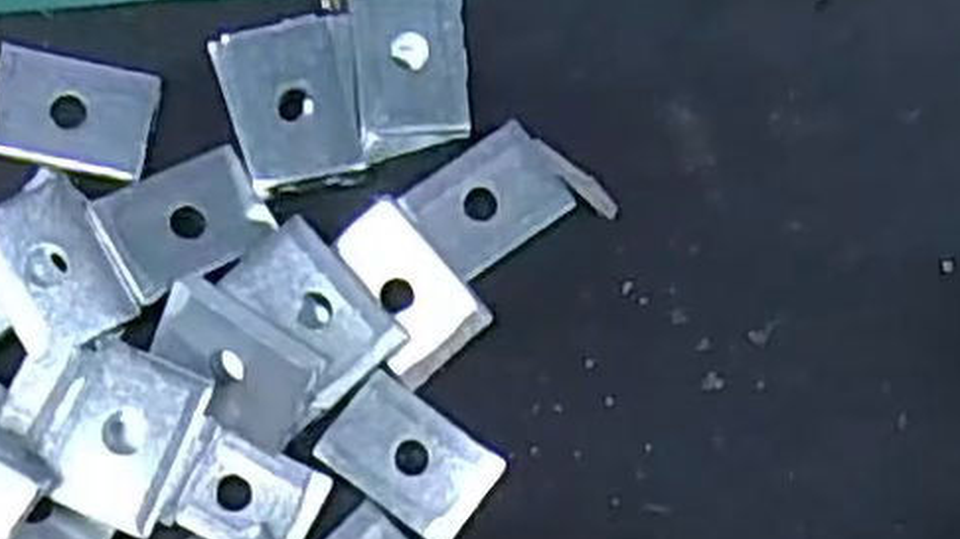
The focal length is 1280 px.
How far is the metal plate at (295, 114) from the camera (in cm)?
21.6
